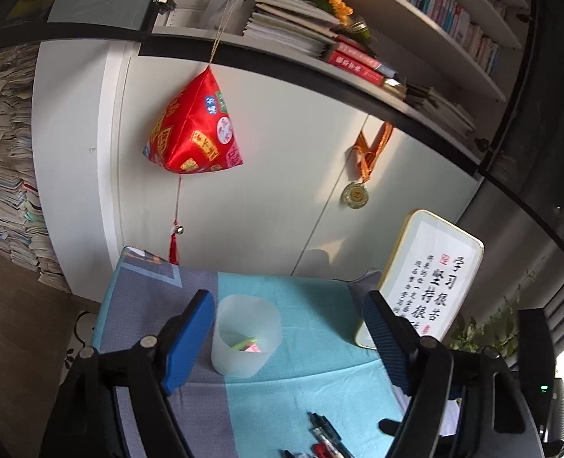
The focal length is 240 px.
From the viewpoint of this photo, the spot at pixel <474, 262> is 32.4 cm away.
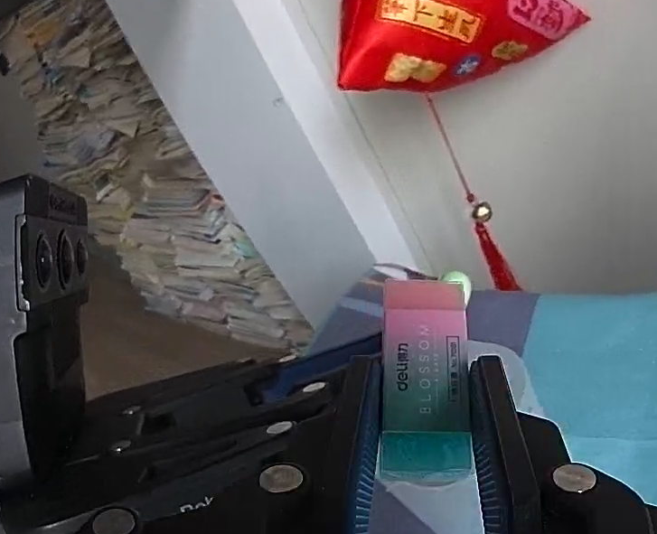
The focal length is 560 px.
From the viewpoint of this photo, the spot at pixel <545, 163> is 52.2 cm away.
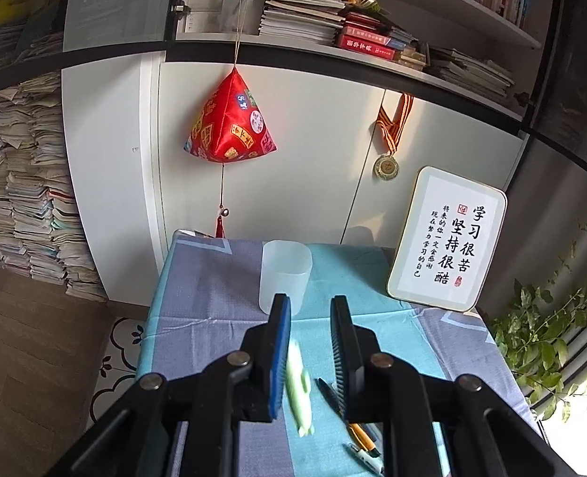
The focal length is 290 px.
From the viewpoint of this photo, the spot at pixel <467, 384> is 6.4 cm away.
